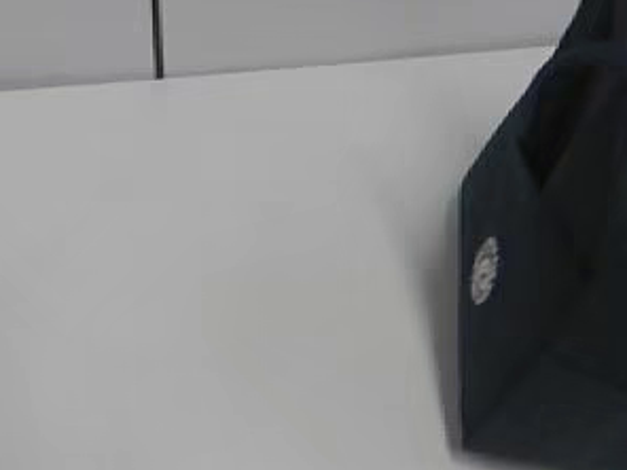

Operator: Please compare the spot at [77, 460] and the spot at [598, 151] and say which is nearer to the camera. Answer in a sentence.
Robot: That's the spot at [598, 151].
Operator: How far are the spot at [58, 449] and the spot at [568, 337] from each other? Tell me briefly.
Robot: Approximately 20.1 centimeters.
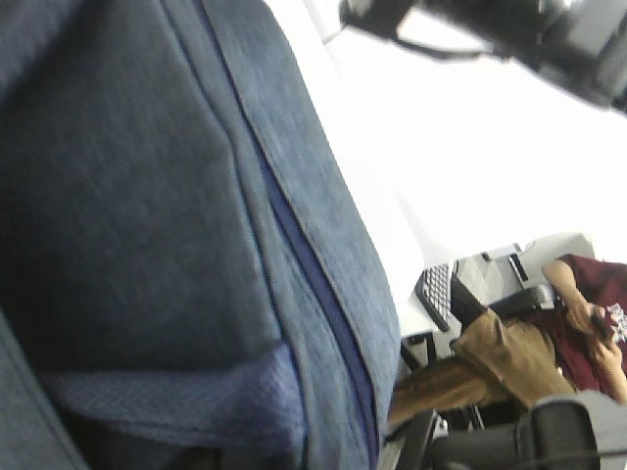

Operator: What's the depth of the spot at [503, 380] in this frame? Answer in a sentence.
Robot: That's 79.2 centimeters.
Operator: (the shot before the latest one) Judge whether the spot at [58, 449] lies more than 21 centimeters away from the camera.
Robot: yes
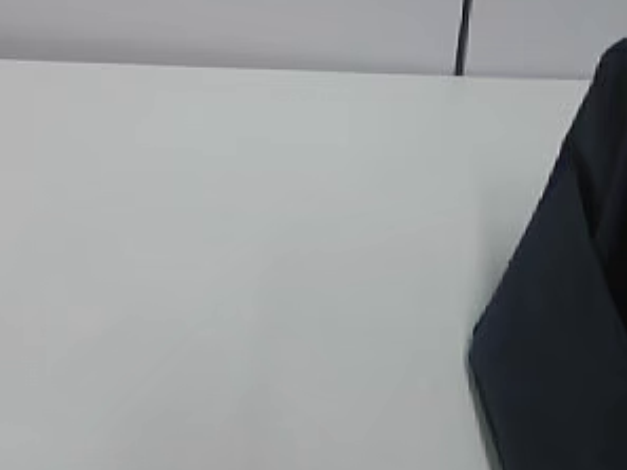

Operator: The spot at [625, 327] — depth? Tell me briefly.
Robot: Approximately 36.0 centimeters.
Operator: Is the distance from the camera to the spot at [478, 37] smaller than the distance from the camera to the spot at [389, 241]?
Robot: no
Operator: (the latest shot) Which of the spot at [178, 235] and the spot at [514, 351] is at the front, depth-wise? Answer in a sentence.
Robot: The closer one is the spot at [514, 351].
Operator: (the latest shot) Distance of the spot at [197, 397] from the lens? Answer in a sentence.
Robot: It's roughly 45.8 centimeters from the lens.
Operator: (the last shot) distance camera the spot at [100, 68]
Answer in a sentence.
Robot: It's 65.4 centimeters away.
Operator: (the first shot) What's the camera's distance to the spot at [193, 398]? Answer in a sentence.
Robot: The spot at [193, 398] sits about 42.7 centimeters away.
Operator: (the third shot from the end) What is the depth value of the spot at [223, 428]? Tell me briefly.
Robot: 41.6 centimeters, roughly.
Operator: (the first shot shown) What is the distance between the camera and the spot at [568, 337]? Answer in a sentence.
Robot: The camera is 35.0 centimeters from the spot at [568, 337].
